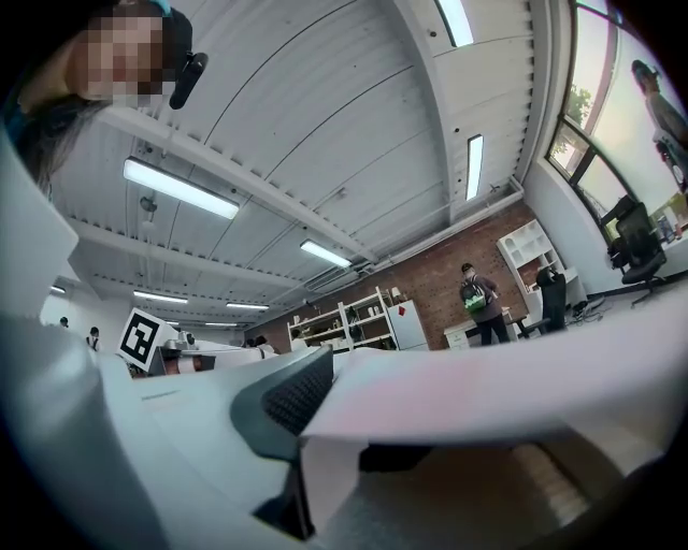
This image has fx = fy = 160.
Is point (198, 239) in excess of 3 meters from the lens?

no

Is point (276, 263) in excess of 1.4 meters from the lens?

yes

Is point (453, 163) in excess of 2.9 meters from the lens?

no

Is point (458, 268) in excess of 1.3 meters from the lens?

yes

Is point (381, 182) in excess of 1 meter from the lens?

yes

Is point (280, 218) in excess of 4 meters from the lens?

no

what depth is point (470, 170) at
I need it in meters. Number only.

1.58

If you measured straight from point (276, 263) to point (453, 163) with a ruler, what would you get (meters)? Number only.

3.45

